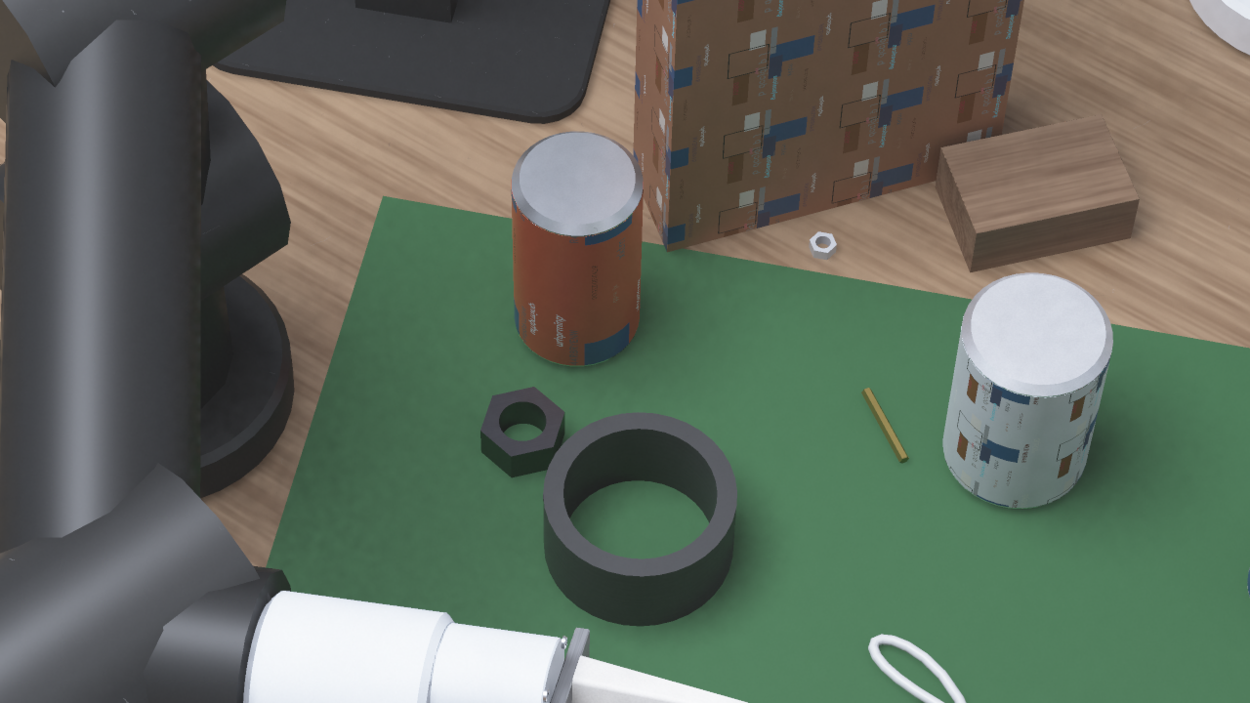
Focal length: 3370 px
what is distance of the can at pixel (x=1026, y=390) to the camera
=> Close to 1.63 m.
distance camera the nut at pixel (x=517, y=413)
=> Close to 1.73 m.
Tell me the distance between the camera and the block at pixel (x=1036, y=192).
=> The depth is 1.79 m.
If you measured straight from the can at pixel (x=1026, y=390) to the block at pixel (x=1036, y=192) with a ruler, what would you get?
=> They're about 0.19 m apart.
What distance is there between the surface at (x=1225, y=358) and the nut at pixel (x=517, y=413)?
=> Approximately 0.37 m.
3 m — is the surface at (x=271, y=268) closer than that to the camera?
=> Yes
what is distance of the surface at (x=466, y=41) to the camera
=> That's 1.87 m.
